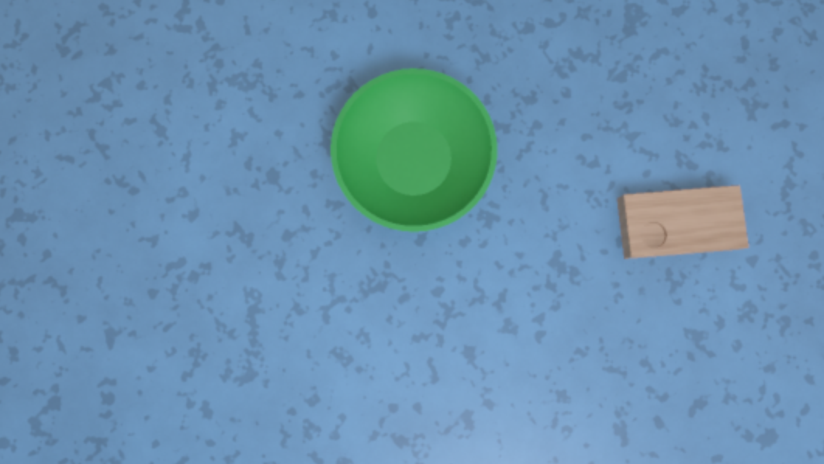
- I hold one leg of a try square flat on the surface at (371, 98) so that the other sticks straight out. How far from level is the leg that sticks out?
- about 40 deg
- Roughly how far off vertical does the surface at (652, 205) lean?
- about 90 deg
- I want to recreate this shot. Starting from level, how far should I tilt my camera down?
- about 83 deg
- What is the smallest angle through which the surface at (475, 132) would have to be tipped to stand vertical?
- about 43 deg
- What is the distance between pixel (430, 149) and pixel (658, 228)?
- about 6.5 inches
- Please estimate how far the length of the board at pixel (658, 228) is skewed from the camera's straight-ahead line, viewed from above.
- about 84 deg
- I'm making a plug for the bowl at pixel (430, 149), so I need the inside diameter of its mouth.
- about 4.0 inches
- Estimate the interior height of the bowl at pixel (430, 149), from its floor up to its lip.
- about 1.0 inches
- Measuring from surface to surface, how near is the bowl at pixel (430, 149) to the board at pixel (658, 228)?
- about 3.6 inches
